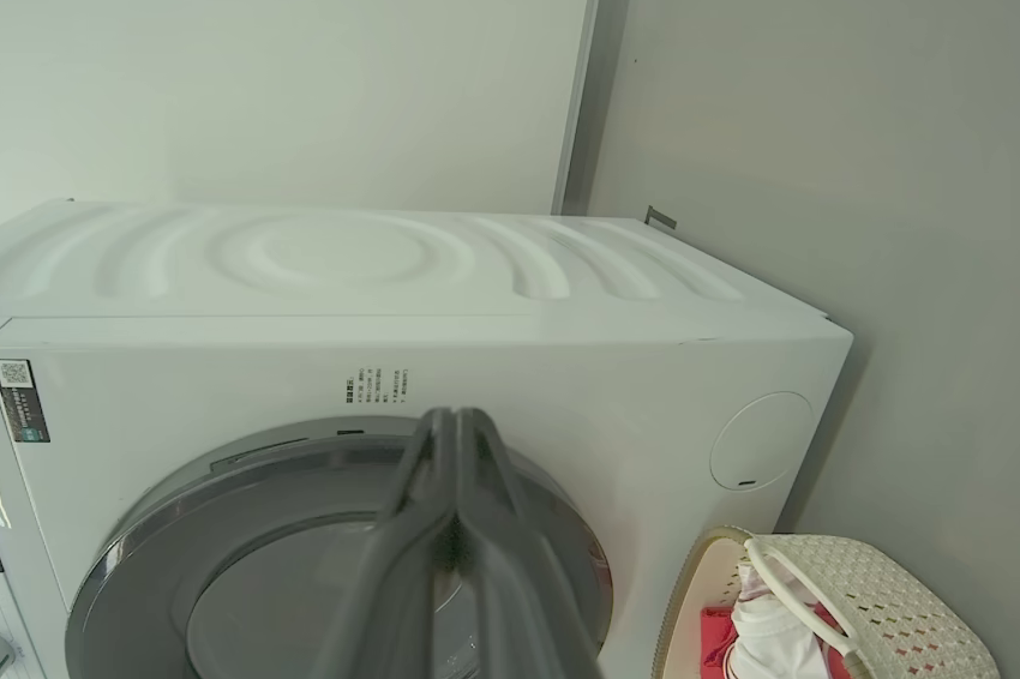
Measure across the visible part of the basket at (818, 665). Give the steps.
Real size ≈ 27.9 cm
Opposite edges: (654, 665), (995, 665)
Apparent size = 995 − 654 = 341 px
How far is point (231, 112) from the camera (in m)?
0.91
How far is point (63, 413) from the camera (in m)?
0.42
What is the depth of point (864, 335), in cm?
56.8
